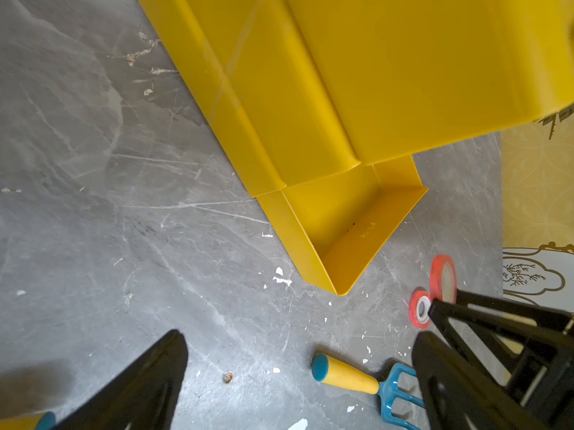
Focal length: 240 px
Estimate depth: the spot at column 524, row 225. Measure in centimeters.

59.1cm

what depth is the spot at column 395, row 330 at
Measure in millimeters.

355mm

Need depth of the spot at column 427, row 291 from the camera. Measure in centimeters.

40.2cm

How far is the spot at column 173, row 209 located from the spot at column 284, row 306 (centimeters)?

14.9cm

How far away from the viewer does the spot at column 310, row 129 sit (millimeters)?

128mm

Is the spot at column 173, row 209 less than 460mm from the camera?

Yes

